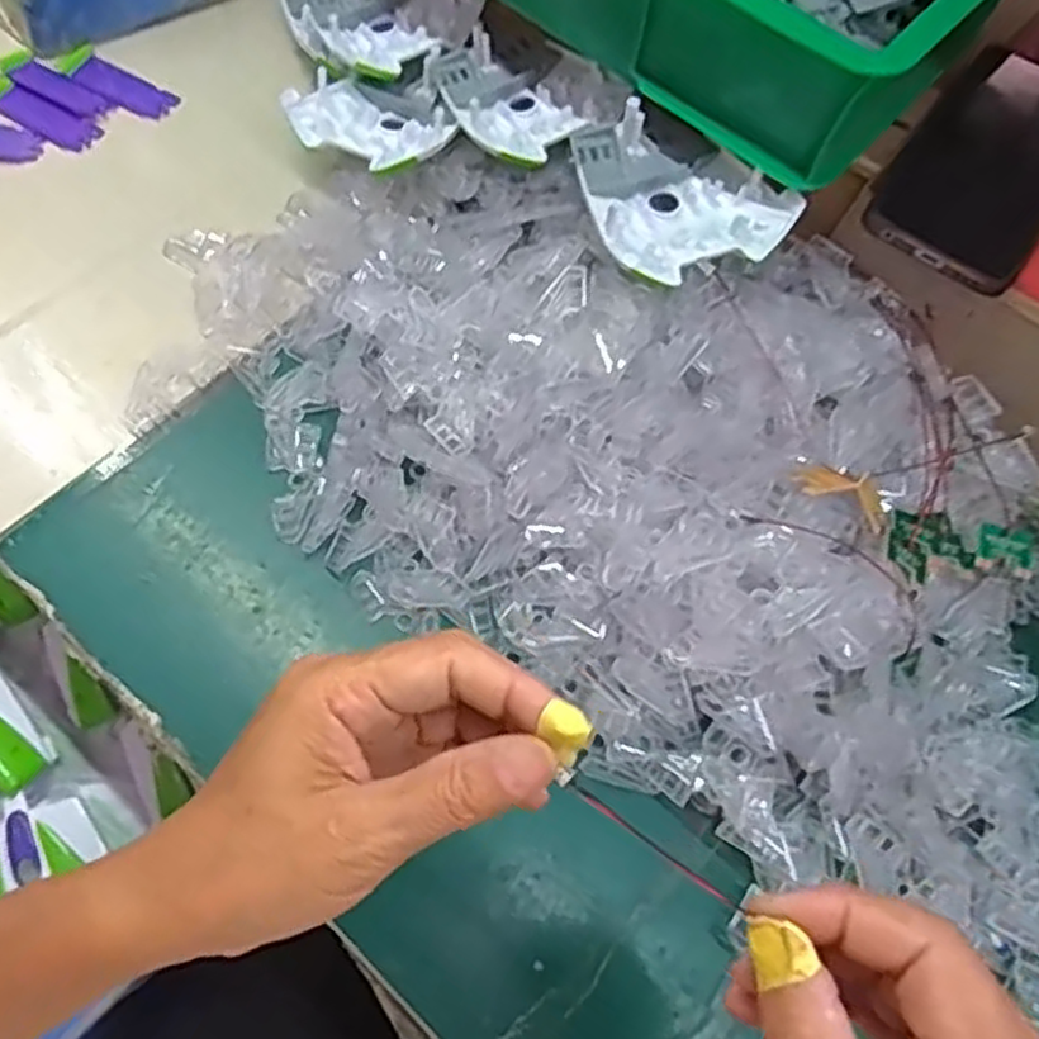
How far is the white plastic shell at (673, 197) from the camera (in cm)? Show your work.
Edge pixels: (571, 136), (769, 254)
Actual size: about 12.0 cm
Size in the image = sqrt((769 - 571)^2 + (254 - 136)^2) = 230 px
Focal length: about 900 px
Depth = focal length * actual size / size in the image = 900 * 12.0 / 230 = 47.0 cm
